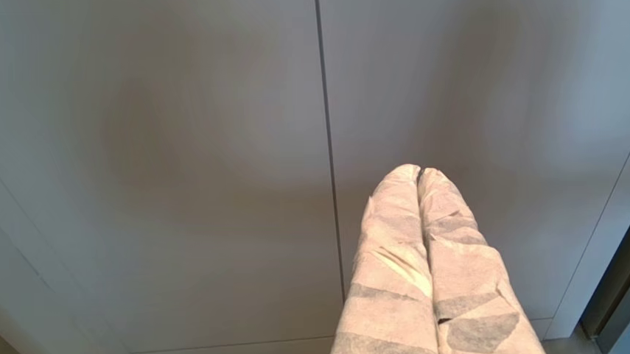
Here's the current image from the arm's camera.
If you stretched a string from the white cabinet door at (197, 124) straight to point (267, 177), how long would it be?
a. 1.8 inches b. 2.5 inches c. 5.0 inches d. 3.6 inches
c.
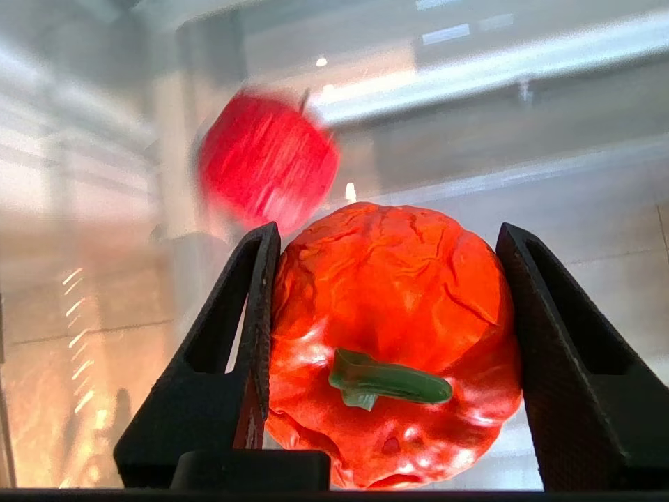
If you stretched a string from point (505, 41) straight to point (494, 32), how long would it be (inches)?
0.4 inches
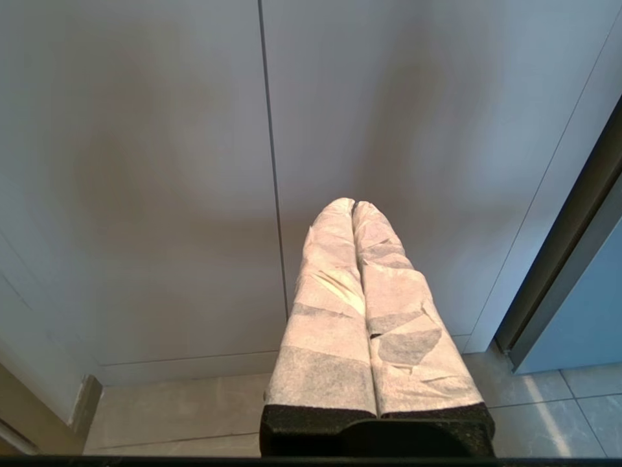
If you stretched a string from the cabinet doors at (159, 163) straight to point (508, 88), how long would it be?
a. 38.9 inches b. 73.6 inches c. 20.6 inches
c.
